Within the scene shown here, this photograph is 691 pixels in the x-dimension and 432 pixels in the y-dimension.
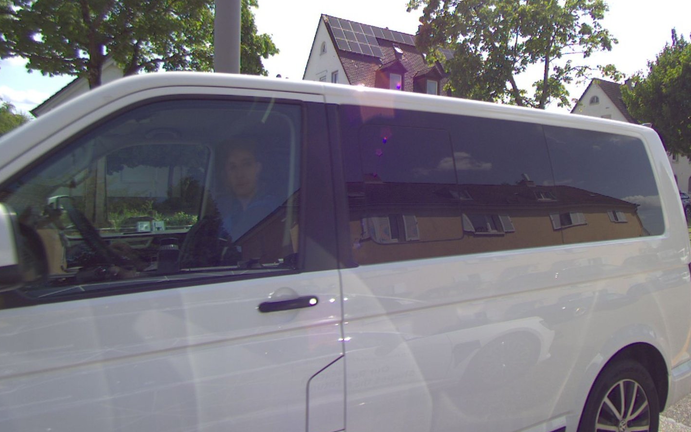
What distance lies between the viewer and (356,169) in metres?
2.06

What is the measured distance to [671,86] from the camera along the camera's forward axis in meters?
26.5

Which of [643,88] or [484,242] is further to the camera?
[643,88]

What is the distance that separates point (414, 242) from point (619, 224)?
3.70 ft

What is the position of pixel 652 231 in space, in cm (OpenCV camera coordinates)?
(171, 8, 257)

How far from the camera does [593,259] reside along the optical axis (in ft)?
7.45

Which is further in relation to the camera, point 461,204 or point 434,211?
point 434,211

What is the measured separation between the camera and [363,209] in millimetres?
2373

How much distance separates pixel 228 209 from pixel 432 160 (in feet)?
3.30

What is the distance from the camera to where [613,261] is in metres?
2.34

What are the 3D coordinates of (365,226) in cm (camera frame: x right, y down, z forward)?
(10, 5, 236)

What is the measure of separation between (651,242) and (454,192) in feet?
4.56

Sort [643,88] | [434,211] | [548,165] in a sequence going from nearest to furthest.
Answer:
[434,211], [548,165], [643,88]

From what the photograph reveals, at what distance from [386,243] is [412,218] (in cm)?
16

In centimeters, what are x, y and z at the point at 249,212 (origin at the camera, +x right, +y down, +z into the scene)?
(-29, -1, 146)

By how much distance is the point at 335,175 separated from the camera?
1858mm

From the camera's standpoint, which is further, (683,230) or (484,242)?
(683,230)

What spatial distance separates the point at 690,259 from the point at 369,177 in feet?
6.63

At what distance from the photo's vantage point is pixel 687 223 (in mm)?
2605

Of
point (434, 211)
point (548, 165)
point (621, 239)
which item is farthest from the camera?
point (621, 239)

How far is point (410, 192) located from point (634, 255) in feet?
4.03

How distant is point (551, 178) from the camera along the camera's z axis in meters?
2.22

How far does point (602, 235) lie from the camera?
223 cm
